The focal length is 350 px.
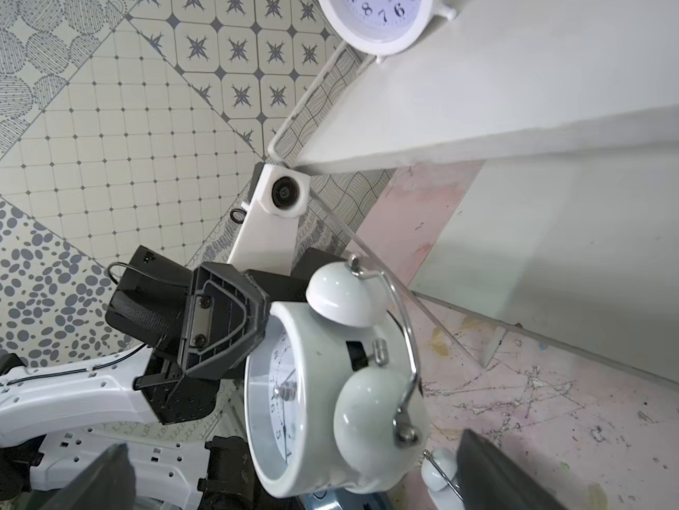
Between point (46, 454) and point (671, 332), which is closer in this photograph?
point (671, 332)

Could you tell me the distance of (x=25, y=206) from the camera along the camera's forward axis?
0.519 m

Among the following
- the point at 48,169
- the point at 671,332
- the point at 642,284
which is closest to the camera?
the point at 671,332

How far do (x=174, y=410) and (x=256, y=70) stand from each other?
24.59 inches

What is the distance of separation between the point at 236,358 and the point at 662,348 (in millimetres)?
234

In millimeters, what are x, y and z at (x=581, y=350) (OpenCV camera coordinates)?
(151, 57, 246)

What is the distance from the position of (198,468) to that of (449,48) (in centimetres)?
48.4

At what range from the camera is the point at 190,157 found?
65.0cm

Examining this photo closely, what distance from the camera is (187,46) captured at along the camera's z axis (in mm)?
623

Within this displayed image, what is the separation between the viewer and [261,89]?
0.711 meters

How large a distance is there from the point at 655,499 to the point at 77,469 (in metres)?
0.543

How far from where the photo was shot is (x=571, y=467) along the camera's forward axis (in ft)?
1.150

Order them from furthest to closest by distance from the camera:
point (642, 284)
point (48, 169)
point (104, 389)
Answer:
1. point (48, 169)
2. point (104, 389)
3. point (642, 284)

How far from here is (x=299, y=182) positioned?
250mm

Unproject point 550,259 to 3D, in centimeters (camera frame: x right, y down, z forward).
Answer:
(15.9, 0.3, 29.4)

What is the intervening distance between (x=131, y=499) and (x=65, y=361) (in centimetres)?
67.9

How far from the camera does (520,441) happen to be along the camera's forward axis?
15.22 inches

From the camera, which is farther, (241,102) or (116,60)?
(241,102)

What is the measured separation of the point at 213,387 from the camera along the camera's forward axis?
0.297 metres

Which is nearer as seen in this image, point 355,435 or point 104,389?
point 355,435

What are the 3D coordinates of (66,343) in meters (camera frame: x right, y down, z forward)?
(-0.502, 0.151, 0.579)

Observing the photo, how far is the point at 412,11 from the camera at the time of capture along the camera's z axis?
237 mm

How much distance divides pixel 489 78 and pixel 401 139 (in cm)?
4.3
